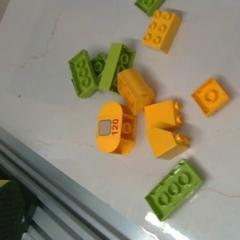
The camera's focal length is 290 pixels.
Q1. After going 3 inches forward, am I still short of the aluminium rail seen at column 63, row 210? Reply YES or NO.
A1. YES

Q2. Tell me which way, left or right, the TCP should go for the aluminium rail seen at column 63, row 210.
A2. I'd say left.

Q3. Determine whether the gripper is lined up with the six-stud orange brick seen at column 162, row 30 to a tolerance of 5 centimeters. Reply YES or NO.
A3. YES

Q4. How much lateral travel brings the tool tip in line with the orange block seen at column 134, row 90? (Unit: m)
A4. It comes to 0.021 meters left.

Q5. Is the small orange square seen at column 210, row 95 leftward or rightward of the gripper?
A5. right

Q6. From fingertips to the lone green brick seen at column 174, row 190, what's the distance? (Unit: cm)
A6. Around 23.1 centimeters to the lone green brick seen at column 174, row 190.

